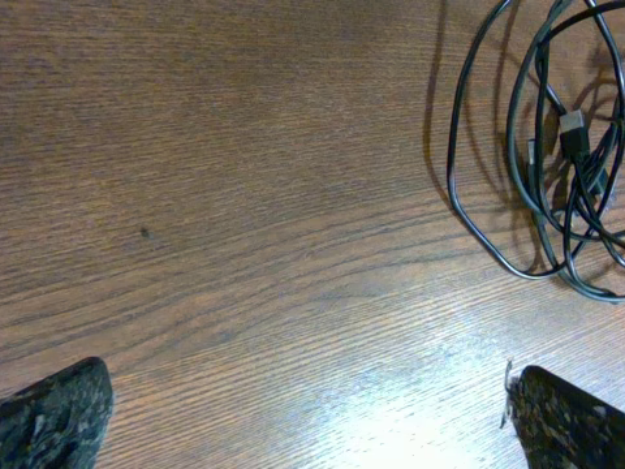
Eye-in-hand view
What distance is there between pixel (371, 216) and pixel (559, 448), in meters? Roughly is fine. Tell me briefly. The direct distance between pixel (371, 216) and pixel (559, 448) works out to 0.13 meters.
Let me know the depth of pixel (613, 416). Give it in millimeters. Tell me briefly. From the viewpoint of this photo, pixel (613, 416) is 69 millimeters away.
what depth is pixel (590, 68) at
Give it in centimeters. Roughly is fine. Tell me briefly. The estimated depth of pixel (590, 68) from the camera is 27 centimeters.
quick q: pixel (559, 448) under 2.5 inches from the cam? No
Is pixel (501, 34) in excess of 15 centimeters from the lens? Yes
